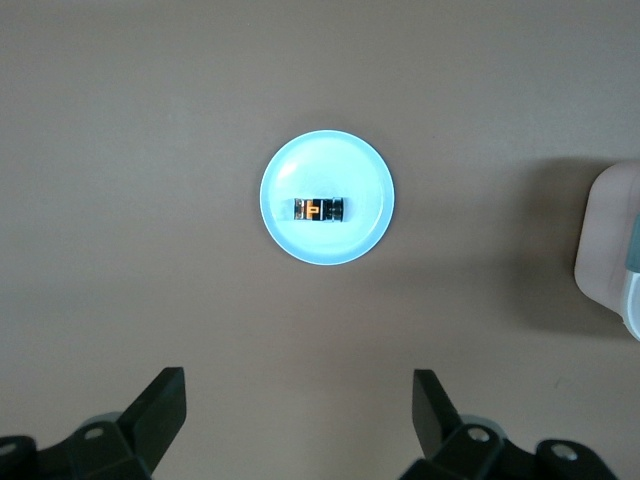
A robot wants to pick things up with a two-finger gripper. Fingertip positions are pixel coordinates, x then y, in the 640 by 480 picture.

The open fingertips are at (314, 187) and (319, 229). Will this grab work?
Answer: Yes

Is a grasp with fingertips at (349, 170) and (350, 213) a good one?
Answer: No

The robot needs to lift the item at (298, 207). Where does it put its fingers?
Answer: [[318, 226], [320, 190]]

